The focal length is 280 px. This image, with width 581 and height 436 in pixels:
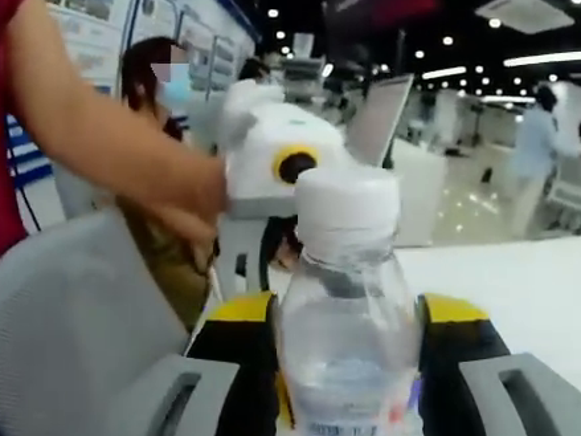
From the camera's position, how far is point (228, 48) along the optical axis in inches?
135.36

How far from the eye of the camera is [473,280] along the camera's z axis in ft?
1.511

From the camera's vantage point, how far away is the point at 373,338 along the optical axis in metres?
0.079

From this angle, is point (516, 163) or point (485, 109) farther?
point (485, 109)

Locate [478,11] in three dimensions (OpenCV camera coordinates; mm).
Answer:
(2067, -2336, 2010)

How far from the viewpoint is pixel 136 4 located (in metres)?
1.314

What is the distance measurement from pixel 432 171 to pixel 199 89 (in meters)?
2.633

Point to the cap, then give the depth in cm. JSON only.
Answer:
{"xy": [347, 212], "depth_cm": 7.9}

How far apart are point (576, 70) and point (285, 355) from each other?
568.3 cm

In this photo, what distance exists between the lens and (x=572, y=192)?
158.5 centimetres

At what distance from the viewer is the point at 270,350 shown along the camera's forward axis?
0.090 m

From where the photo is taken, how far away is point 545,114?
5.345 feet

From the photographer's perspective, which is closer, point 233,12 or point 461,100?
point 233,12

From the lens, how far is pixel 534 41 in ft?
8.006

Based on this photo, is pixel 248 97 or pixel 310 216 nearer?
pixel 310 216

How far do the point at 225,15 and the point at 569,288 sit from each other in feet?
13.620

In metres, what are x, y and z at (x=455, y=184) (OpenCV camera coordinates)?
(2.692, -0.484, 4.012)

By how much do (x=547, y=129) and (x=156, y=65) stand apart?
2.888m
